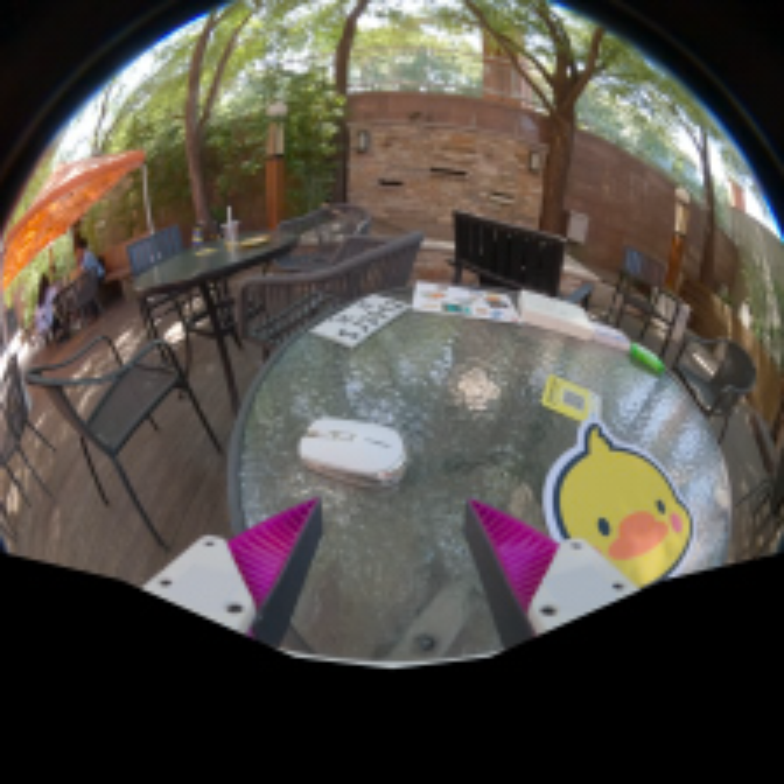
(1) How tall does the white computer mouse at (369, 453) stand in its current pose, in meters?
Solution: 0.024
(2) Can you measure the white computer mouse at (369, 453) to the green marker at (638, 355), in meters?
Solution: 0.589
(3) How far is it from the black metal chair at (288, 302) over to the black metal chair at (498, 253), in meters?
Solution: 0.773
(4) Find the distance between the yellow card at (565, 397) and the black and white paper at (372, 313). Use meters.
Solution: 0.338
